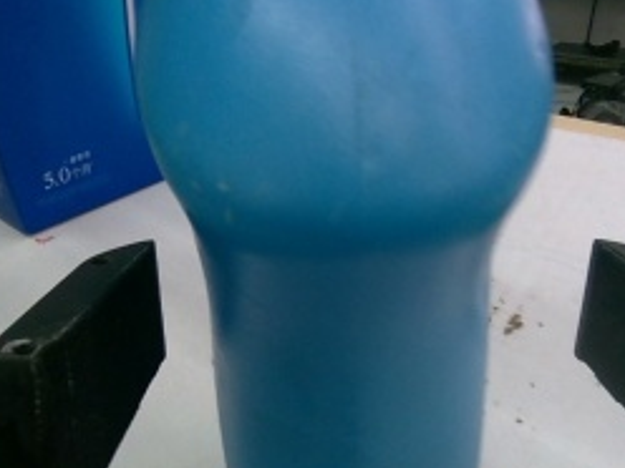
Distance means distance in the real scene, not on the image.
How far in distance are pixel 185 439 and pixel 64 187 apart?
0.21 meters

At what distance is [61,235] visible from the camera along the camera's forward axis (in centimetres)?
33.8

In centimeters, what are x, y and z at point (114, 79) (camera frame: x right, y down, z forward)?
(-12.4, -9.8, 34.7)

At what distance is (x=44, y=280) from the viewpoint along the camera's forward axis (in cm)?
29.8

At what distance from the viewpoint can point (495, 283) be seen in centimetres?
27.5

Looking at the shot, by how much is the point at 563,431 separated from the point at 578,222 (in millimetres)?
164

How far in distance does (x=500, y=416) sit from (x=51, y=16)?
0.30 metres

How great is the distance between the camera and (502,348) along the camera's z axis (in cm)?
23.5

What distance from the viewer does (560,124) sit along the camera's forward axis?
0.48 metres

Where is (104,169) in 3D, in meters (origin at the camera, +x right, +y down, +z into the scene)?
(-0.136, -0.042, 0.362)

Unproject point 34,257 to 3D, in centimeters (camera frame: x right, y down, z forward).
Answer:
(-16.1, 1.4, 31.9)

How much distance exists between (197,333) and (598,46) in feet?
9.80

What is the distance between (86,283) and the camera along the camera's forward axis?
0.08 metres

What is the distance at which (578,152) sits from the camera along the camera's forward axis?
1.351 feet

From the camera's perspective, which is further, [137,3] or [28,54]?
[137,3]

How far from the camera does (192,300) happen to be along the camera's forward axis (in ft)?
0.90

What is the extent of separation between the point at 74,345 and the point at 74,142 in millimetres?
303

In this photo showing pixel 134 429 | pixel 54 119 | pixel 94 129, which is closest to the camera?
pixel 134 429

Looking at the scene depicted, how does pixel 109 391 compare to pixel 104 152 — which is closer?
pixel 109 391

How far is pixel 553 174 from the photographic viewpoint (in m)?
0.38

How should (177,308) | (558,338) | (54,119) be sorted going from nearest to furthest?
(558,338) < (177,308) < (54,119)

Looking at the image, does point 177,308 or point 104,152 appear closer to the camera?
point 177,308

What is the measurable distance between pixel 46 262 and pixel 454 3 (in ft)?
1.00
